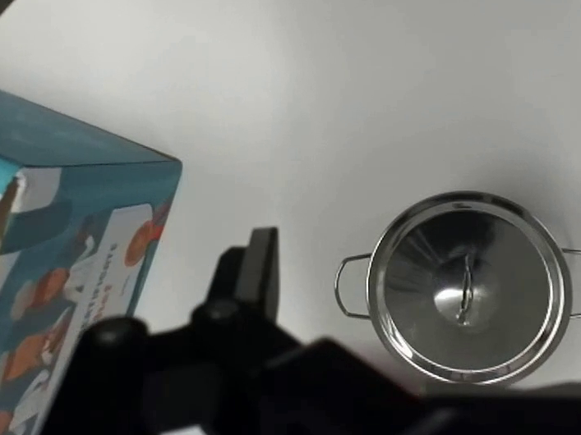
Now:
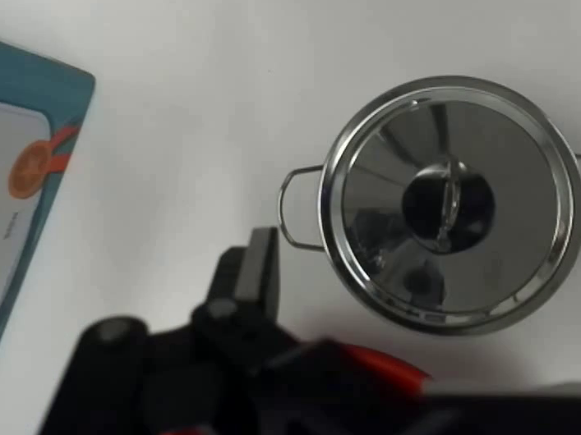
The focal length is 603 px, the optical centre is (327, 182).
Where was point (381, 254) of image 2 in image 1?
[415, 325]
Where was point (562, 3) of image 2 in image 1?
[563, 104]
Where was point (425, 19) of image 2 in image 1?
[449, 117]
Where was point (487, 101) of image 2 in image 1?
[496, 211]
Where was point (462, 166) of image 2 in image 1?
[477, 259]
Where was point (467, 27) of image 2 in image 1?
[483, 124]
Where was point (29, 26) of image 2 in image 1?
[128, 120]
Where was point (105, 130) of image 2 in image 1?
[191, 205]
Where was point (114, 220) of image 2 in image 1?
[200, 276]
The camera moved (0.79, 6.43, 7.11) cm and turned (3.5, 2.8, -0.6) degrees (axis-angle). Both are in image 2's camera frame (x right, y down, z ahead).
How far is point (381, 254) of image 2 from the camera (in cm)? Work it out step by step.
Same point in image 1: (415, 325)
Lens distortion: small
Corrected for the turn = (415, 325) rotated by (-3.5, -2.8, 0.6) degrees = (385, 364)
Parallax in y = 364 − 254 = 110 px
Pixels from centre = 364 − 182 = 182 px
Depth = (focal length × move down − pixels from centre × move ahead) / parallax = (603 × 6.43 − 182 × 7.11) / 110 = (3877.29 − 1294.02) / 110 = 2583.27 / 110 = 23.5 cm
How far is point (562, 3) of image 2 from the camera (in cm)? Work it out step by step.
Same point in image 1: (563, 104)
Lens distortion: small
Corrected for the turn = (563, 104) rotated by (-3.5, -2.8, 0.6) degrees = (529, 145)
Parallax in y = 145 − 3 = 142 px
Pixels from centre = 145 − 182 = -37 px
Depth = (focal length × move down − pixels from centre × move ahead) / parallax = (603 × 6.43 − (-37) × 7.11) / 142 = (3877.29 − (-263.07)) / 142 = 4140.36 / 142 = 29.2 cm
